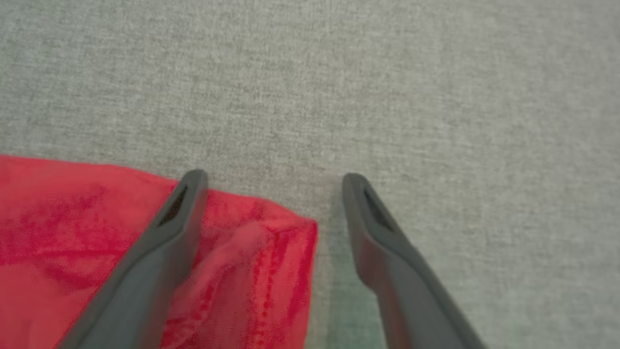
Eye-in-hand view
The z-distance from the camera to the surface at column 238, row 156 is 0.11 metres.
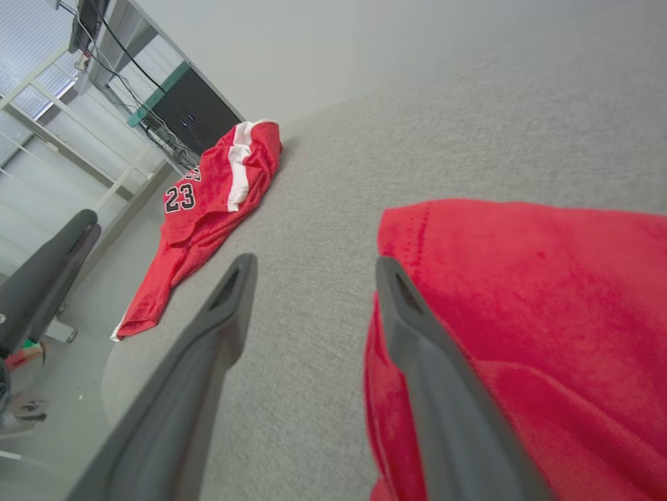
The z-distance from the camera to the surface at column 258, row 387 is 0.22 metres.
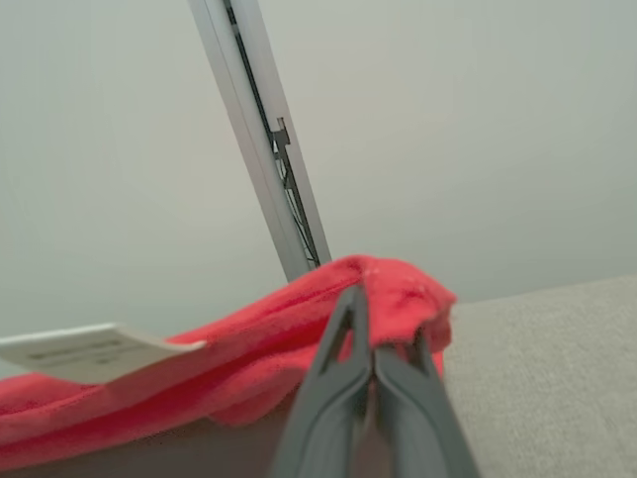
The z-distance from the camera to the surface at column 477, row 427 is 0.25 metres.
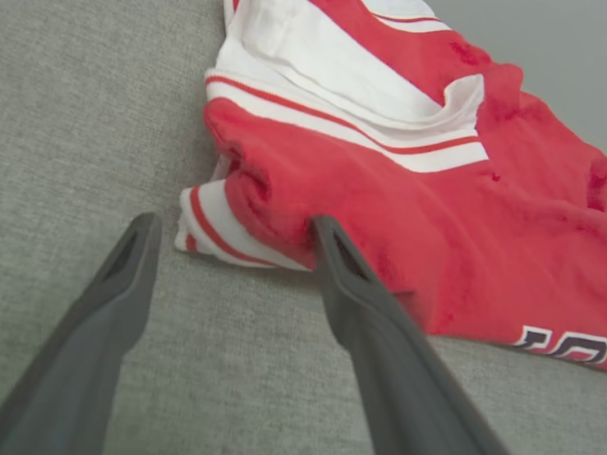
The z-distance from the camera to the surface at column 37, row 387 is 0.06 metres.
